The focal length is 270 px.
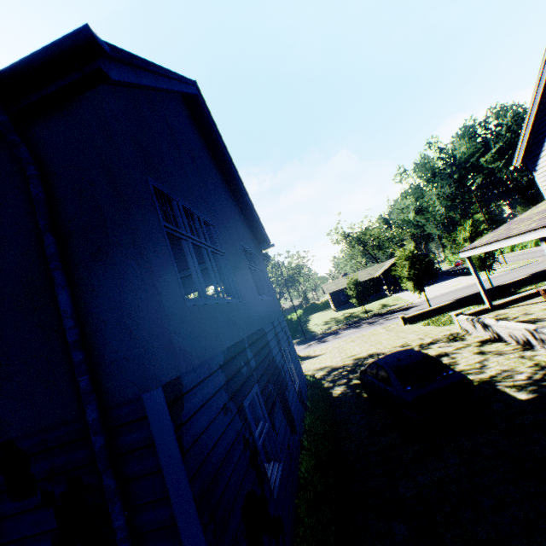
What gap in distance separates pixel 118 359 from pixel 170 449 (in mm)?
975

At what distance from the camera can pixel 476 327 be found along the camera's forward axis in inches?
508

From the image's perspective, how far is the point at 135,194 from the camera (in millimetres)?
3602

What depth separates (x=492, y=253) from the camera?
25.3 m

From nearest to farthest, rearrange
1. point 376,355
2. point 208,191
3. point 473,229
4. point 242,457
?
point 242,457 < point 208,191 < point 376,355 < point 473,229

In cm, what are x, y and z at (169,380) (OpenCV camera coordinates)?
(-110, 113, 289)

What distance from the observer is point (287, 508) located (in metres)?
4.76

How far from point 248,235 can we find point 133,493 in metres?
9.63

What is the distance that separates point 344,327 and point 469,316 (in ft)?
82.1

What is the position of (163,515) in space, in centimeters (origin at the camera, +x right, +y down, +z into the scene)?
(-100, 221, 248)

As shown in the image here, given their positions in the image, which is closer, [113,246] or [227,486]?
[113,246]

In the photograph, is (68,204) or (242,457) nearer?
(68,204)

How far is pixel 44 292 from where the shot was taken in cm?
287

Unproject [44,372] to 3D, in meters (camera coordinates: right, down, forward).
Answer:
(-2.34, 1.02, 2.79)

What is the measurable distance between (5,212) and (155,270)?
5.53 feet

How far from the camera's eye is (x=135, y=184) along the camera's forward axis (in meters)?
3.70

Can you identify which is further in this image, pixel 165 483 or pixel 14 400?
pixel 14 400

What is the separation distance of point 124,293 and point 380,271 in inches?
2177

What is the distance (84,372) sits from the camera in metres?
2.61

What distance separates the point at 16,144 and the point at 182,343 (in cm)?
274

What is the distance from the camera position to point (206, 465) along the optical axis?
2.96 meters

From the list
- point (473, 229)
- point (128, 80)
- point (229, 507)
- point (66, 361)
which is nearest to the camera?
point (66, 361)

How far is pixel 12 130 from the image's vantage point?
280cm
